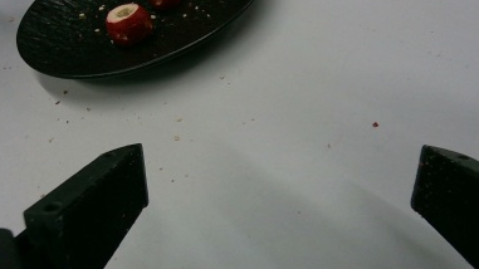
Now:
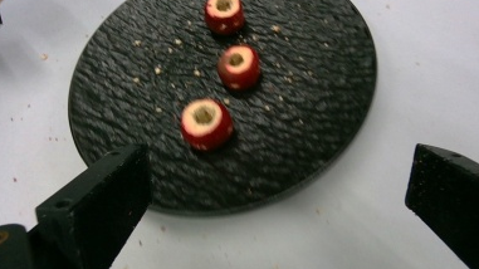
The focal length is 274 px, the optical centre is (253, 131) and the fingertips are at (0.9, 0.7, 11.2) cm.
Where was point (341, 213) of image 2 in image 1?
[241, 75]
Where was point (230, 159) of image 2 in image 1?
[147, 46]
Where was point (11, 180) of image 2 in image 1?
out of view
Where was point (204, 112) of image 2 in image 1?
[125, 10]
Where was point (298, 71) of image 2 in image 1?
out of view
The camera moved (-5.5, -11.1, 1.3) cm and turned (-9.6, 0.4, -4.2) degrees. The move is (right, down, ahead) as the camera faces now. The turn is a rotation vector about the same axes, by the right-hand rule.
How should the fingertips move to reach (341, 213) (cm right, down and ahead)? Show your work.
Same point in image 1: (241, 75)
Lens distortion: small
Without the rotation = (241, 75) rotated by (9.6, -0.4, 4.2) degrees = (245, 24)
Shift in y = 24 − 213 = -189 px
Pixels from centre = 24 − 131 = -107 px
Depth = (focal length × move down − pixels from centre × move ahead) / shift = (274 × (-11.1) − (-107) × 1.3) / (-189) = (-3041.4 − (-139.1)) / (-189) = -2902.3 / (-189) = 15.4 cm
Right of the camera = (x − centre x) × depth / focal length = (341 − 253) × 15.4 / 274 = 4.9 cm
Down from the camera = (y − centre y) × depth / focal length = (213 − 131) × 15.4 / 274 = 4.6 cm
From the fingertips = (right, down, depth) − fingertips = (4.9, 4.6, 15.4) − (0.9, 0.7, 11.2) = (4.0, 3.9, 4.2) cm
Between the fingers? no
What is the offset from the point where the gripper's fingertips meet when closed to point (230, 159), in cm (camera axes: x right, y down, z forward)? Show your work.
Same point in image 1: (147, 46)
Lens distortion: small
Without the rotation = (147, 46) rotated by (9.6, -0.4, 4.2) degrees = (146, -16)
Shift in y = -16 − 159 = -175 px
Pixels from centre = -16 − 131 = -147 px
Depth = (focal length × move down − pixels from centre × move ahead) / shift = (274 × (-11.1) − (-147) × 1.3) / (-175) = (-3041.4 − (-191.1)) / (-175) = -2850.3 / (-175) = 16.3 cm
Right of the camera = (x − centre x) × depth / focal length = (230 − 253) × 16.3 / 274 = -1.4 cm
Down from the camera = (y − centre y) × depth / focal length = (159 − 131) × 16.3 / 274 = 1.7 cm
From the fingertips = (right, down, depth) − fingertips = (-1.4, 1.7, 16.3) − (0.9, 0.7, 11.2) = (-2.3, 1.0, 5.1) cm
Between the fingers? no
